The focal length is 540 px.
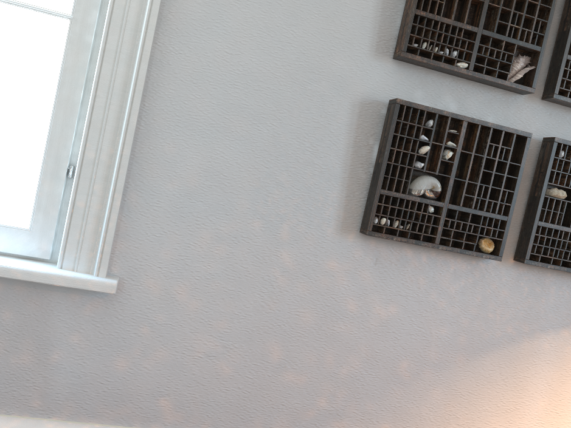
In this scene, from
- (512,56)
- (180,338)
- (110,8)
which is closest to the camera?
(110,8)

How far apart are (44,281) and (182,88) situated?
2.10 ft

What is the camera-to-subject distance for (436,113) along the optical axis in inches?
63.4

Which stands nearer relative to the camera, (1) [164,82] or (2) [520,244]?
(1) [164,82]

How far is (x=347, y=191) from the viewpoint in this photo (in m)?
1.65

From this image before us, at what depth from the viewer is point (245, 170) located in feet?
5.16

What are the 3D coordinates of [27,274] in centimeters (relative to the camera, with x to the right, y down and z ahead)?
(-67, 16, 139)

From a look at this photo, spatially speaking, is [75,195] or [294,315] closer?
[75,195]

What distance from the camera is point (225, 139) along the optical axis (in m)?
1.55

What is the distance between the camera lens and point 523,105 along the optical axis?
1.76m

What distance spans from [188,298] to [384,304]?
608 millimetres

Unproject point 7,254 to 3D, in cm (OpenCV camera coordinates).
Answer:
(-77, 11, 149)

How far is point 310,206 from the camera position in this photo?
5.33ft

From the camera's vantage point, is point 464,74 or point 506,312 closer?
point 464,74

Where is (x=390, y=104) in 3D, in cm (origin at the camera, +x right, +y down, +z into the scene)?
(32, -33, 162)

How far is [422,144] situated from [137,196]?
87cm

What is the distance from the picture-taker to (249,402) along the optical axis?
162 cm

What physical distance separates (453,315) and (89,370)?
1.12 metres

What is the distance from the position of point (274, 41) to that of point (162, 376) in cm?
102

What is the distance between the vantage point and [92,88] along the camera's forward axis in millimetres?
1450

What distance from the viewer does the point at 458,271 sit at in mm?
1750

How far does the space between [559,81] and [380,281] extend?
85 cm

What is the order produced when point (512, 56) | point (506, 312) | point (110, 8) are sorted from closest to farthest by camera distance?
point (110, 8), point (512, 56), point (506, 312)
